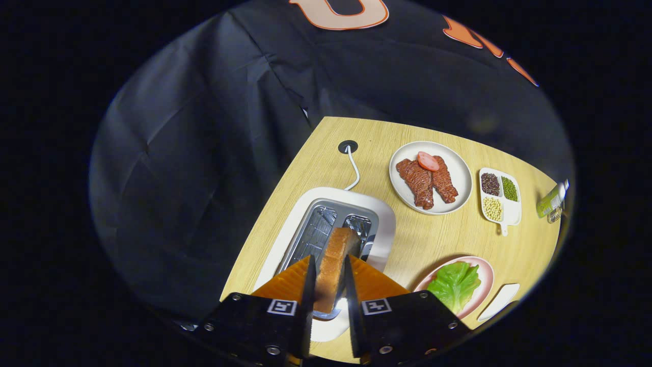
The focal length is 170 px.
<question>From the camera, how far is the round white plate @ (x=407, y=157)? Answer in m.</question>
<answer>around 0.375 m</answer>
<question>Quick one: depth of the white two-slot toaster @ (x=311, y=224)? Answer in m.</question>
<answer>around 0.197 m</answer>
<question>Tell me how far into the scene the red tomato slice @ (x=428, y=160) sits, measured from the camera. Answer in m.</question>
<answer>around 0.330 m</answer>
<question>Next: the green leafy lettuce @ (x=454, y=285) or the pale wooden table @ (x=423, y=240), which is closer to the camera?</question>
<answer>the green leafy lettuce</answer>
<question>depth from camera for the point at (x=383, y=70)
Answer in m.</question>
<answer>around 0.396 m</answer>
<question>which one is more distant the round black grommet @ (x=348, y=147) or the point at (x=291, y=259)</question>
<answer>the round black grommet @ (x=348, y=147)</answer>
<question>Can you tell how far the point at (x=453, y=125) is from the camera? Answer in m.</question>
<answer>around 0.425 m</answer>
